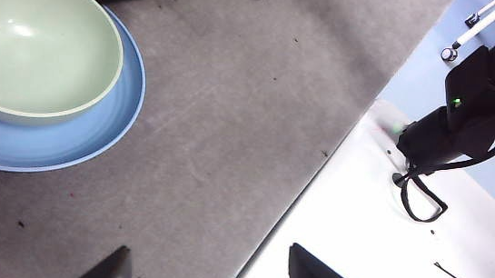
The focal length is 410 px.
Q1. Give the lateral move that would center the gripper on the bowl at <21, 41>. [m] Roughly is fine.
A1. Left by 0.17 metres.

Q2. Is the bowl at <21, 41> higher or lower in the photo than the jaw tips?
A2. Higher.

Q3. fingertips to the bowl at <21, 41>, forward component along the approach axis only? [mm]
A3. 275 millimetres.

